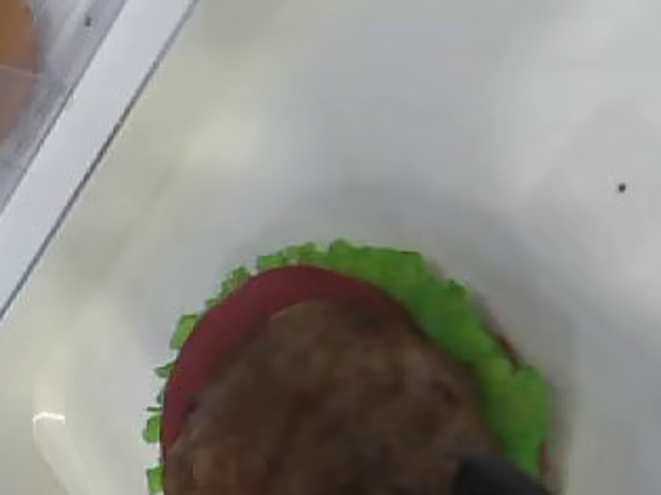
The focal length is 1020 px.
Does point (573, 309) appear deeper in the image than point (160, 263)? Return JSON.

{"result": false}

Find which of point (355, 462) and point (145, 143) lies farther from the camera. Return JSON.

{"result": "point (145, 143)"}

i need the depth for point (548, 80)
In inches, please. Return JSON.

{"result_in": 10.5}

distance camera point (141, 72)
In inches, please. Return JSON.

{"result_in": 13.6}

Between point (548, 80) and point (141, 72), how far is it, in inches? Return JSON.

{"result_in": 5.6}

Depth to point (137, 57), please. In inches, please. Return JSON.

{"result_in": 13.7}

